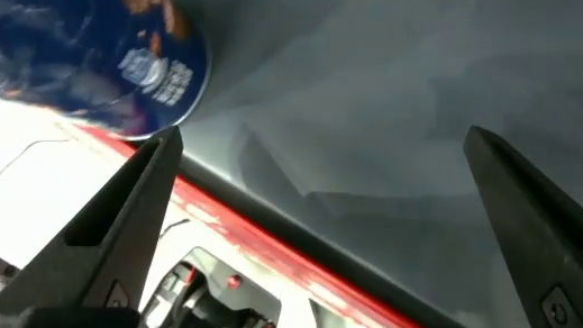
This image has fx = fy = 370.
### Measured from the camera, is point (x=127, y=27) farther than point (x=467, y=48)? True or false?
False

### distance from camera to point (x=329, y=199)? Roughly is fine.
147 millimeters

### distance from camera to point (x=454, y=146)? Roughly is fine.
140 millimeters

